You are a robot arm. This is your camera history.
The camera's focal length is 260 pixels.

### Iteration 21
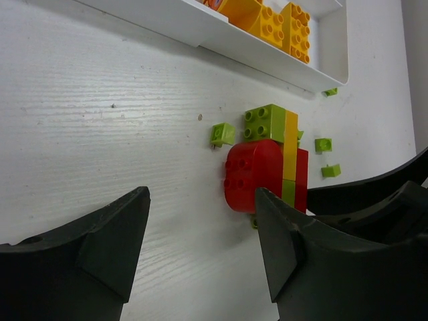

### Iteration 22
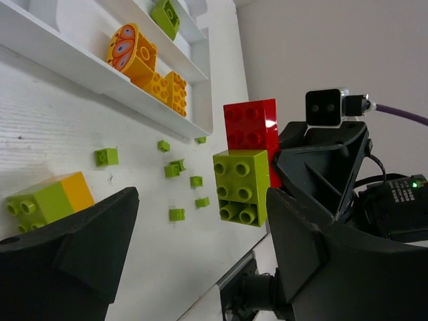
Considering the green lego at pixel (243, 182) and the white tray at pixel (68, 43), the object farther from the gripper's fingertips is the white tray.
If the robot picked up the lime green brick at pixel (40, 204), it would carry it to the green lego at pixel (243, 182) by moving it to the right in the frame.
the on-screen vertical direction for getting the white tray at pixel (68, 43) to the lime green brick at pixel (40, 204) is down
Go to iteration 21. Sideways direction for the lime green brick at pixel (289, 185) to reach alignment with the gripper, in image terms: left.
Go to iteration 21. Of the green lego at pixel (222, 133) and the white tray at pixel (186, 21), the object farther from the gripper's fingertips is the white tray.
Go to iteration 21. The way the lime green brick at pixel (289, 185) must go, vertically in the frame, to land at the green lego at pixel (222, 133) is up.
